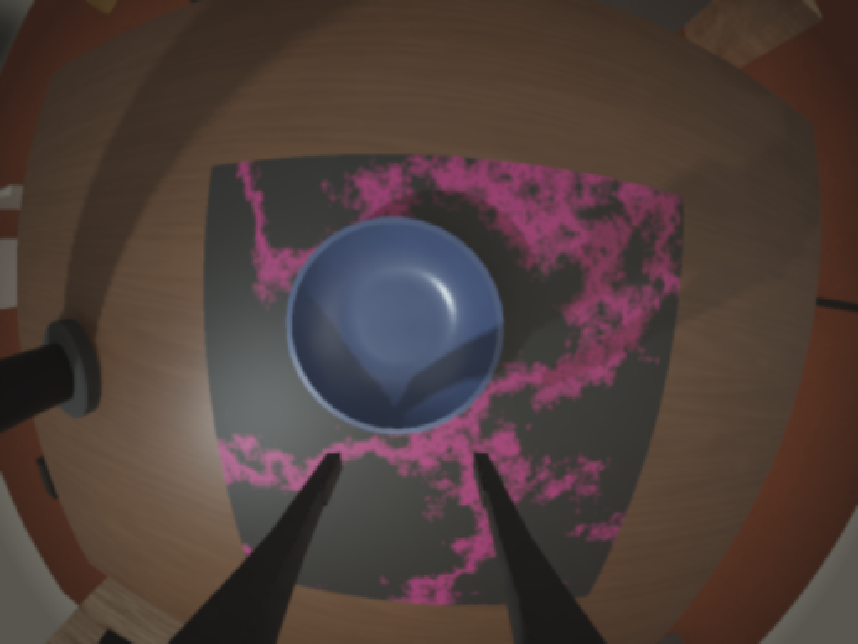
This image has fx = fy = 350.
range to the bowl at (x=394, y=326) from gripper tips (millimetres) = 71
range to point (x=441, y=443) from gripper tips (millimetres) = 53
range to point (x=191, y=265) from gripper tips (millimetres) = 178
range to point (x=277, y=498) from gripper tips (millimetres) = 131
